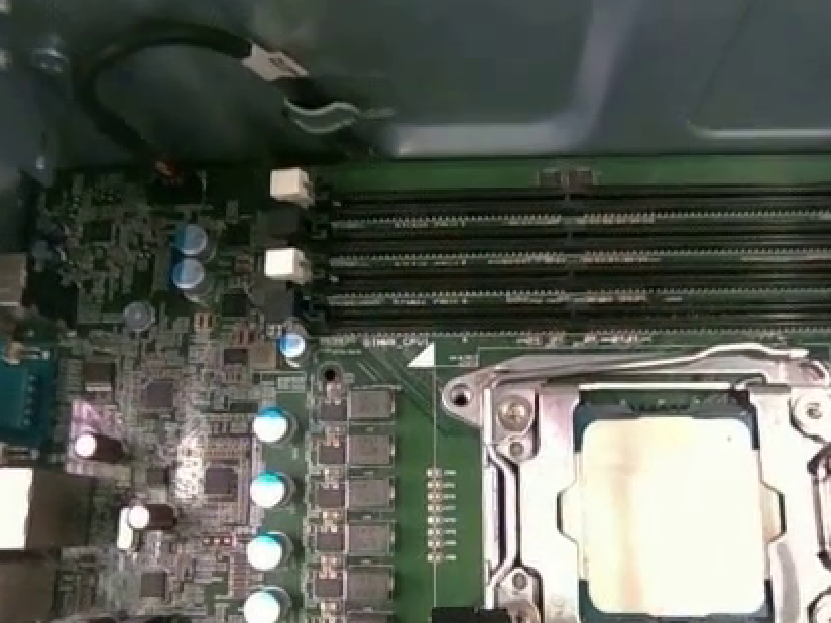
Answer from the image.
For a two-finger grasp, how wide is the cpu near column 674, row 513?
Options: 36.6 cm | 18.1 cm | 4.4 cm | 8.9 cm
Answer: 4.4 cm
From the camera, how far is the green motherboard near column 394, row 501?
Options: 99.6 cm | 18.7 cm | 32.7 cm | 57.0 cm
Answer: 18.7 cm
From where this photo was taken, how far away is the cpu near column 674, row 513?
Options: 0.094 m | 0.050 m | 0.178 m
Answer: 0.178 m
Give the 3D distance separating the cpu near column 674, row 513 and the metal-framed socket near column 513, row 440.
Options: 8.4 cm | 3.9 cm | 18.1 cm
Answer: 3.9 cm
